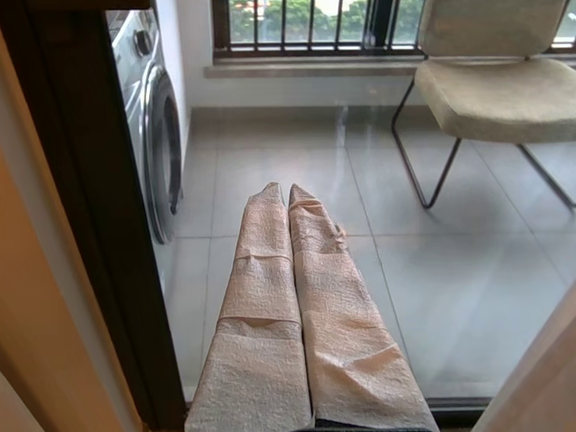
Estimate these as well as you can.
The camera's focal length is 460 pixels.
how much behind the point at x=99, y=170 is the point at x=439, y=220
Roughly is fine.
1.1 metres
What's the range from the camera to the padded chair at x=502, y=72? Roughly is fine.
1.7 metres
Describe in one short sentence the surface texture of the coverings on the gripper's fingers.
They look like wrinkled, finely textured beige tape or cloth.
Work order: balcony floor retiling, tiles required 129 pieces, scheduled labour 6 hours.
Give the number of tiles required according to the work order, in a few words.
129 pieces
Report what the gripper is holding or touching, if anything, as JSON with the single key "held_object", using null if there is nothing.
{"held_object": null}
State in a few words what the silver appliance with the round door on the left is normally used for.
Washing clothes
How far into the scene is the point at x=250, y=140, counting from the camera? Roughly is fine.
1.9 metres
